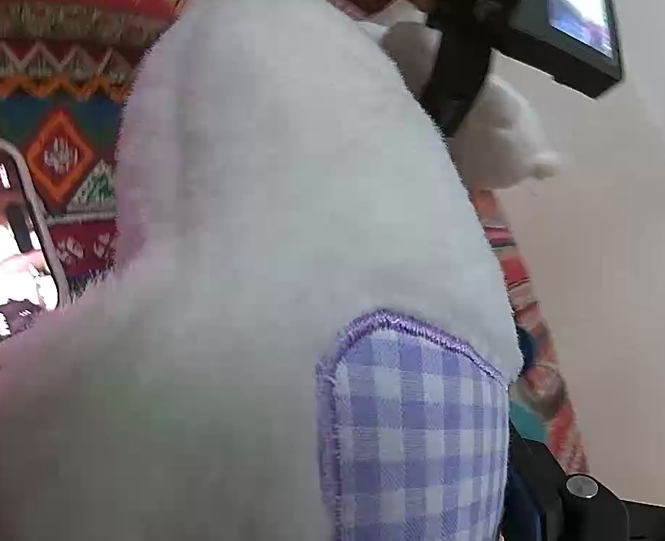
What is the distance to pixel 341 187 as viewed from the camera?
0.214 ft

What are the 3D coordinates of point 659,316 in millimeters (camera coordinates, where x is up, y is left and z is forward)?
(-66, -502, 547)

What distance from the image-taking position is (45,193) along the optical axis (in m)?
0.10

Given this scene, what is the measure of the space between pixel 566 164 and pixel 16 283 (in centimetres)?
71.8

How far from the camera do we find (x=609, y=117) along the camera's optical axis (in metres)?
0.58

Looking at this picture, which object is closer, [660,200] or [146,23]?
[146,23]

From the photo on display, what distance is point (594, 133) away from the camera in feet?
1.95

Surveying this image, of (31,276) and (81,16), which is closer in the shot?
(31,276)

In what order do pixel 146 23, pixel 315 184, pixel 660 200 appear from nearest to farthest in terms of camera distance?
pixel 315 184, pixel 146 23, pixel 660 200

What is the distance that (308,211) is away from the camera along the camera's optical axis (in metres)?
0.06

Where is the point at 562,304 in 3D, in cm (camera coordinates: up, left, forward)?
(-5.1, -36.3, 63.7)

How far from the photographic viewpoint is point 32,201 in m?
0.09

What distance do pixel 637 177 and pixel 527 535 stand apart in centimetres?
68.5

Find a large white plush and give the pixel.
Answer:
[233,359]

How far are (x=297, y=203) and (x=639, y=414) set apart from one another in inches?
29.29

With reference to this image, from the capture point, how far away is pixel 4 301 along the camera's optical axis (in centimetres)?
8.0

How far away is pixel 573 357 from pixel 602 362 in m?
0.05

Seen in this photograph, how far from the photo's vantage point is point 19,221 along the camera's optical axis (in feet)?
0.29
